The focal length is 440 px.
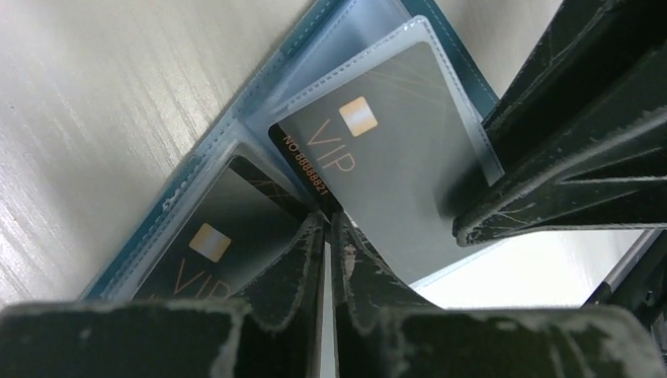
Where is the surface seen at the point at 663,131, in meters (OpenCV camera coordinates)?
(0.092, -0.016, 0.121)

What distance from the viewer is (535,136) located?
0.149 m

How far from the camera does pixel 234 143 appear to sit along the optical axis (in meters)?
0.134

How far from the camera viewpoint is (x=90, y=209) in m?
0.120

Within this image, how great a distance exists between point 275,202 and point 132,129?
4.8cm

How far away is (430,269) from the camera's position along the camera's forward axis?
16.7 centimetres

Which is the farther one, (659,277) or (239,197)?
(659,277)

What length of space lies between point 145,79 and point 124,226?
42 mm

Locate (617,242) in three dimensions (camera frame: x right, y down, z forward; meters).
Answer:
(0.186, 0.035, 0.286)

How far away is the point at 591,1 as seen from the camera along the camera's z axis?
0.122 meters

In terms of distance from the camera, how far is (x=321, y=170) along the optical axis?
5.62 inches

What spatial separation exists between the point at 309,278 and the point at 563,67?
10.1 centimetres

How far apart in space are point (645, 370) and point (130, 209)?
12.4 centimetres

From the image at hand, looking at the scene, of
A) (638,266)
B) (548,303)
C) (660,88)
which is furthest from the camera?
(638,266)

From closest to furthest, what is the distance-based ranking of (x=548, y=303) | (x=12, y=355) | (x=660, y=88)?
(x=12, y=355)
(x=660, y=88)
(x=548, y=303)

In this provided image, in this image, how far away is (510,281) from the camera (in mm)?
229

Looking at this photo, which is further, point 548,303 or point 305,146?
point 548,303

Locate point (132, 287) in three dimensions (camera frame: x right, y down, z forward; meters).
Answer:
(-0.057, 0.028, 0.124)

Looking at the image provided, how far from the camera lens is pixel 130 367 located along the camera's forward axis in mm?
31

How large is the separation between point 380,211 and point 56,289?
0.099 meters

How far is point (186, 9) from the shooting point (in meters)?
0.125

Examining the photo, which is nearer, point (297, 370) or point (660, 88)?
point (297, 370)

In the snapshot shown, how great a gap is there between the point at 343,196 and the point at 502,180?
0.051 metres
